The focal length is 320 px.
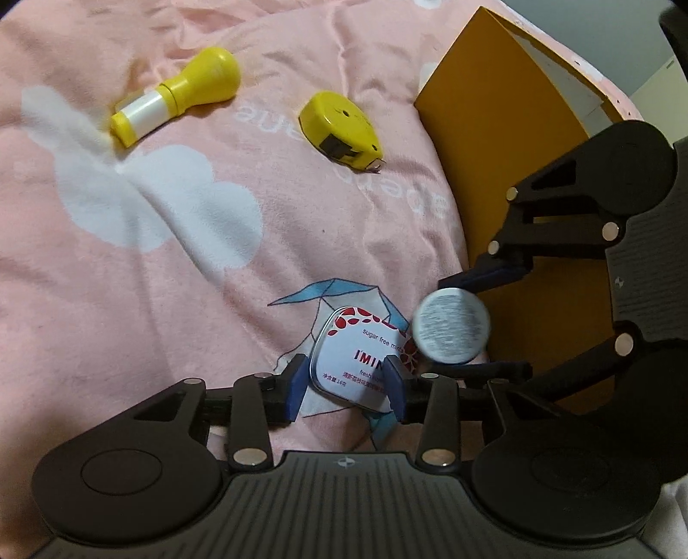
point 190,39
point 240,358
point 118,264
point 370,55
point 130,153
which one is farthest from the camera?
point 370,55

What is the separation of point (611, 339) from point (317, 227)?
13.5 centimetres

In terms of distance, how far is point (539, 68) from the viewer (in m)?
0.12

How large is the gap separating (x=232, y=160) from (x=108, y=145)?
73mm

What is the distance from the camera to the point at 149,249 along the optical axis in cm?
9.6

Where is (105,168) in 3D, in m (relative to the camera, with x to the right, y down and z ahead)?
(-0.112, -0.054, 0.111)

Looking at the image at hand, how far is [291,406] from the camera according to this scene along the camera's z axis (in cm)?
10.5

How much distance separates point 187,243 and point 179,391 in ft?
0.22

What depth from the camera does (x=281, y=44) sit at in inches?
7.10

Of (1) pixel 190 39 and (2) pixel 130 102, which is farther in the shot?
(1) pixel 190 39

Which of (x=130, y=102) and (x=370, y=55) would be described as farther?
(x=370, y=55)

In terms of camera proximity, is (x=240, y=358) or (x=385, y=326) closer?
(x=240, y=358)

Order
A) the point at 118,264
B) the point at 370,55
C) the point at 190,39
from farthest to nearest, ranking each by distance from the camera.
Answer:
the point at 370,55, the point at 190,39, the point at 118,264

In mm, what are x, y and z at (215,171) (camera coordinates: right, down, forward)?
(-64, -56, 142)

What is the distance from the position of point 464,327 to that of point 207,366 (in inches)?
4.51

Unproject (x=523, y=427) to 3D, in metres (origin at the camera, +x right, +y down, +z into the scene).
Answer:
(0.042, 0.034, 0.062)

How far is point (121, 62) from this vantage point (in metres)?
0.12

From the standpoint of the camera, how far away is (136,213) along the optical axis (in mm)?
102

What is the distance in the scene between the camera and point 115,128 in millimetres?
122

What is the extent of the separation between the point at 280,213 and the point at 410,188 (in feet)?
0.30

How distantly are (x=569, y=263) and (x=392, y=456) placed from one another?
0.13 metres

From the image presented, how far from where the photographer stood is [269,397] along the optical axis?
0.10m

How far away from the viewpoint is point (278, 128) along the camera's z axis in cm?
16.5
